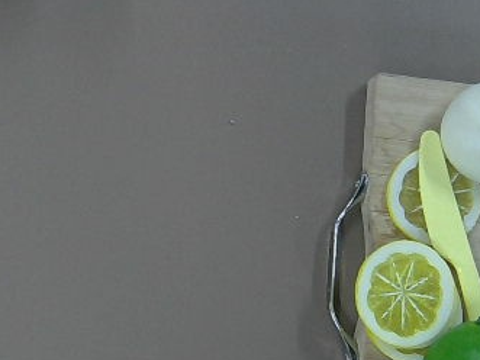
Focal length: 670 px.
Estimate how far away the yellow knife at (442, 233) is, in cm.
40.2
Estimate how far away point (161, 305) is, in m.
0.39
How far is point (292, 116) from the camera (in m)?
0.41
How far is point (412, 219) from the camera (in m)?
0.39
